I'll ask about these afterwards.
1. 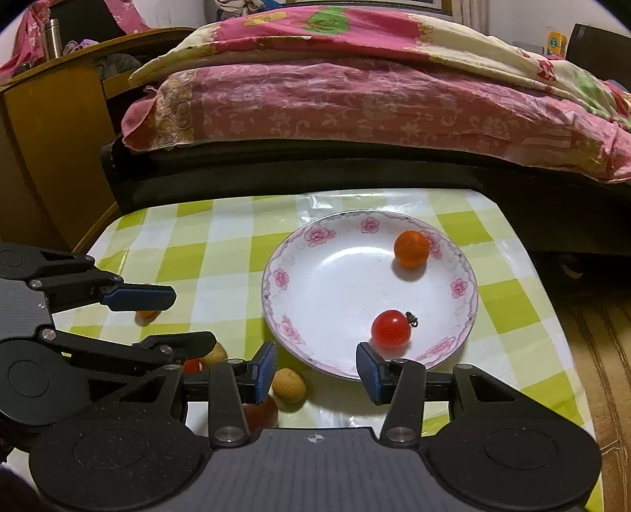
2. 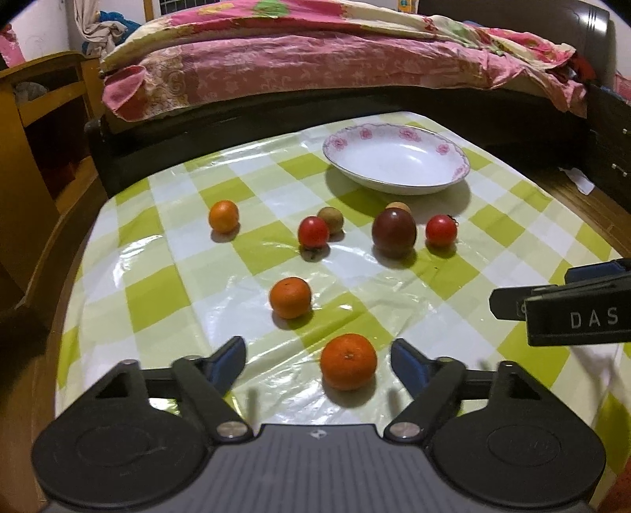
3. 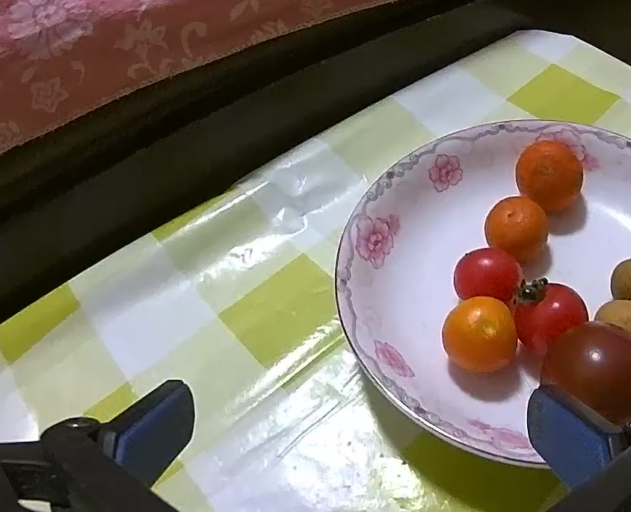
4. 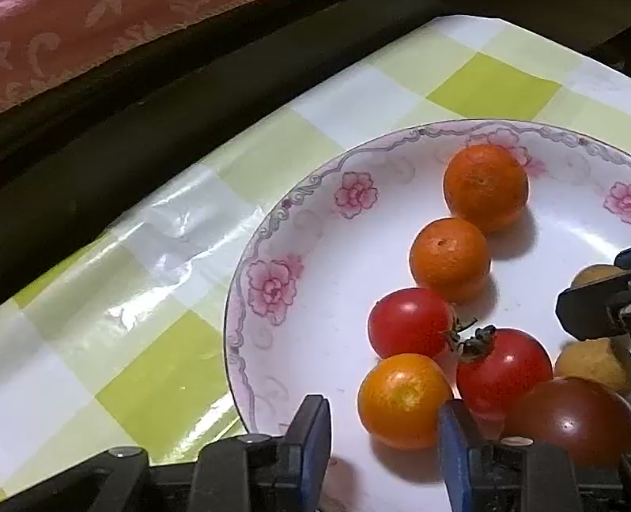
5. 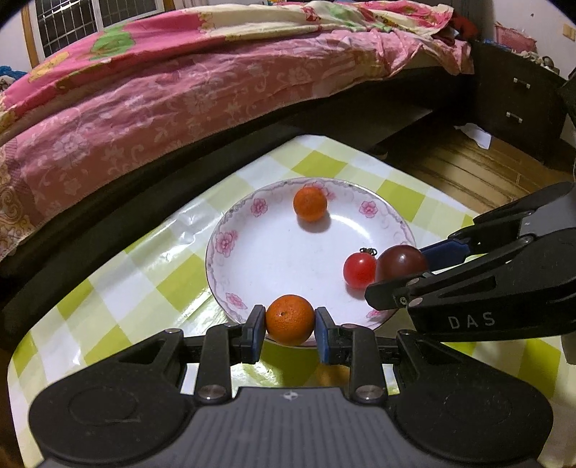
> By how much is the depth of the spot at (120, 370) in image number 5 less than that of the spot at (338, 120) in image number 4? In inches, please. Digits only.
9.6
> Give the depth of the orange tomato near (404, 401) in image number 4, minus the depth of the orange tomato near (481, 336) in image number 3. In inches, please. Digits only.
-1.4
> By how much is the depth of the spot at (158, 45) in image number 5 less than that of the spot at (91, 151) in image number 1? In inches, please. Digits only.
14.1
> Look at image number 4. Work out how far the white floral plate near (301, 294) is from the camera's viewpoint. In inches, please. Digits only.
8.9
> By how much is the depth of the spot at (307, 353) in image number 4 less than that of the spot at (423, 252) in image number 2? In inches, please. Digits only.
2.0
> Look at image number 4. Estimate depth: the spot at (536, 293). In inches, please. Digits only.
8.6
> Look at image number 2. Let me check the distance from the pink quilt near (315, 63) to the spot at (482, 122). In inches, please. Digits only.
19.5
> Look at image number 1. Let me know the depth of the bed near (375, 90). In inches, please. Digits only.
11.9
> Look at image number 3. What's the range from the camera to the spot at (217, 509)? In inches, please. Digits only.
8.4
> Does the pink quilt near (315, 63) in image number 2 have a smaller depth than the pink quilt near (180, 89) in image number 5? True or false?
False.
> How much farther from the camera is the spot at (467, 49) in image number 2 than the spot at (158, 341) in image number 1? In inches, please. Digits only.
14.3
